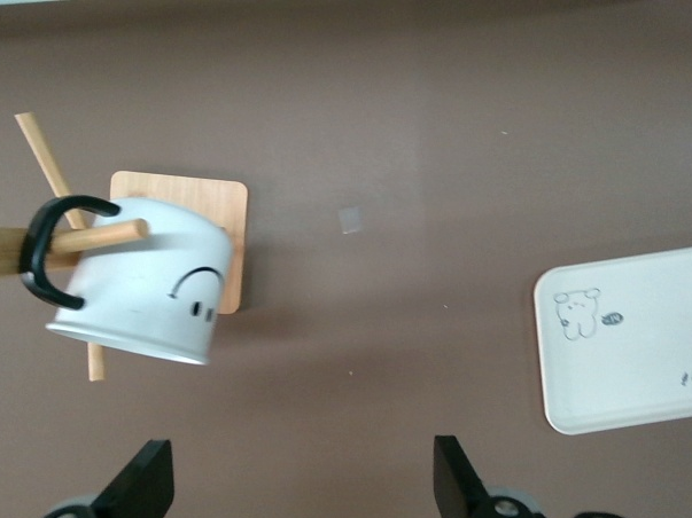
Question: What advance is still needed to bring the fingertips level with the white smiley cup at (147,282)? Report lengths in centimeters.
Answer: I'd say 9.0 cm.

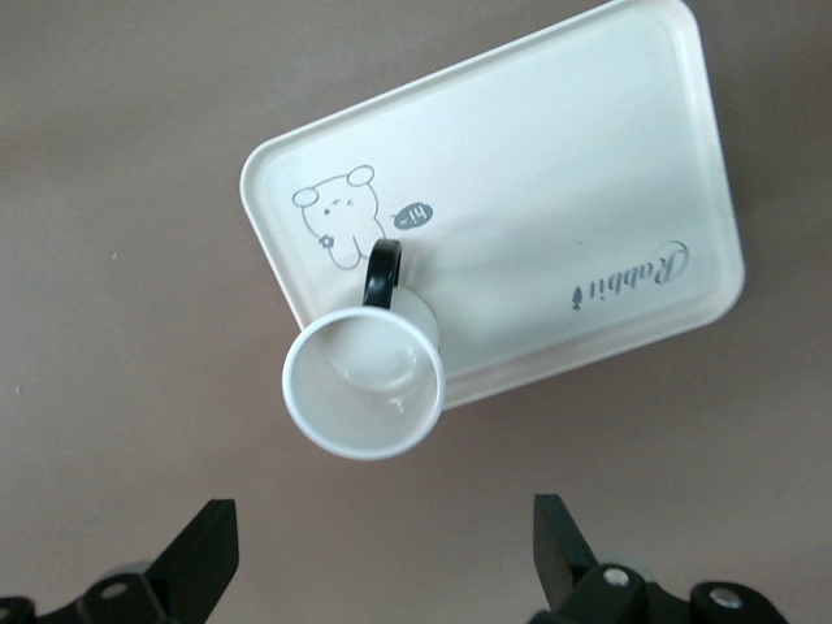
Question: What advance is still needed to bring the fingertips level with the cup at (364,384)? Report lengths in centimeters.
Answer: I'd say 22.2 cm.

